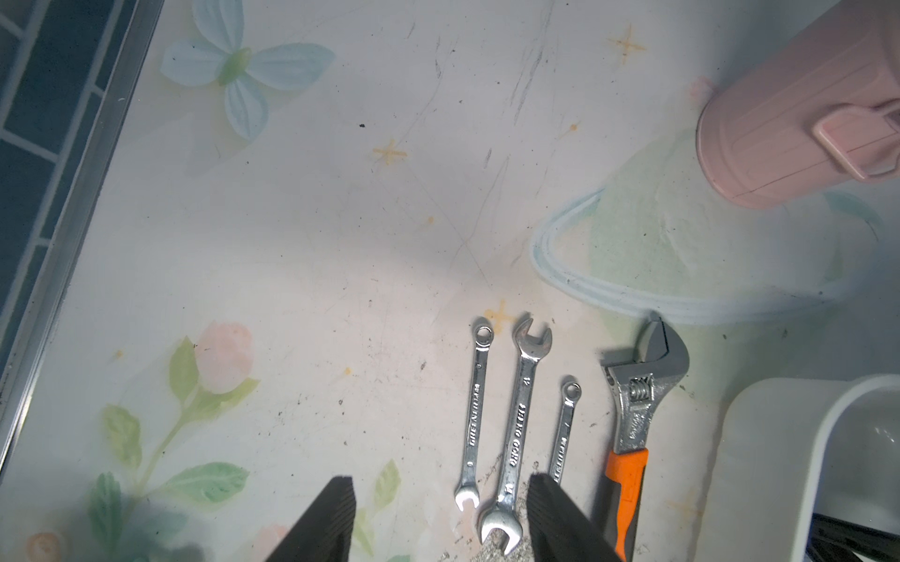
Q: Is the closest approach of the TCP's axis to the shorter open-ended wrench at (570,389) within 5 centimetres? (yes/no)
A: No
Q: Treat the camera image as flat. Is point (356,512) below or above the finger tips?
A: Below
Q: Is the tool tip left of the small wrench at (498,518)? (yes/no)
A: Yes
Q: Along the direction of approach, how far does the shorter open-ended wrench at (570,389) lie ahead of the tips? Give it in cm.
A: 11.1
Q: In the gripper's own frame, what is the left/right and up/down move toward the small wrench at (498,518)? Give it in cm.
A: right 3.9 / down 13.8
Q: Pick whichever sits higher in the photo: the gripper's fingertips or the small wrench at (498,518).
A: The gripper's fingertips
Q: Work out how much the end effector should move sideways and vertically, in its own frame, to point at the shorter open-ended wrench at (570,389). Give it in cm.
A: right 9.2 / down 7.1
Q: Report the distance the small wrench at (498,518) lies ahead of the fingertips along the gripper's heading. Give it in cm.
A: 6.6
